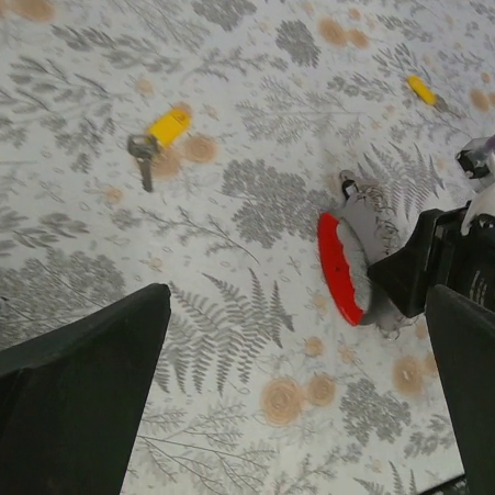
1. I want a half-size crop that excludes the yellow-capped key at column 172, row 124. Which half do I discard, right or left?
left
2. A vertical line starts at the photo's centre and slides sideways. To reach a side edge without ever crossing the yellow-capped key at column 172, row 124, which way should it slide, right or left?
right
